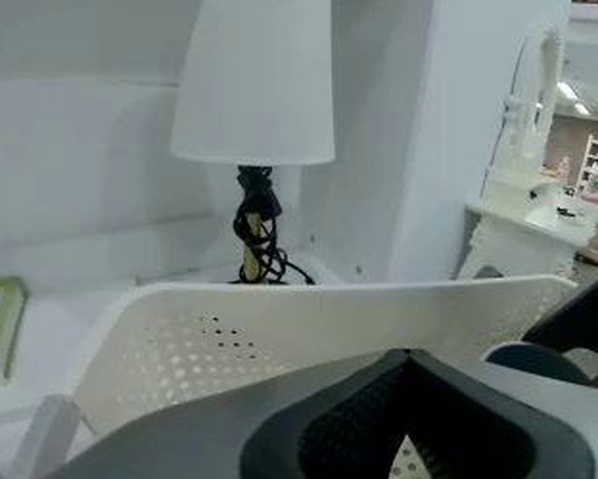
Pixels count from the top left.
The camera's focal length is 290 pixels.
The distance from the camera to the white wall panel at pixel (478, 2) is 546 millimetres.
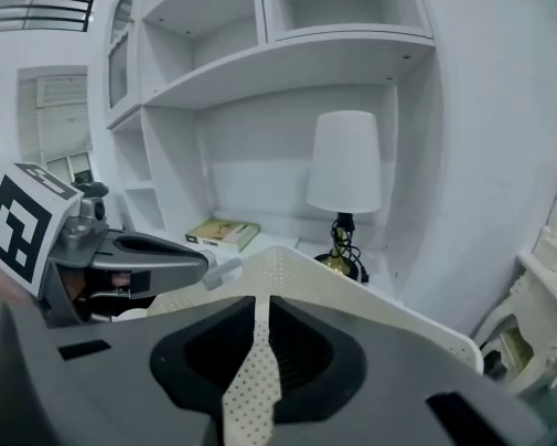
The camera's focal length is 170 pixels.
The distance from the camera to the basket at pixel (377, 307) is 198 millimetres.
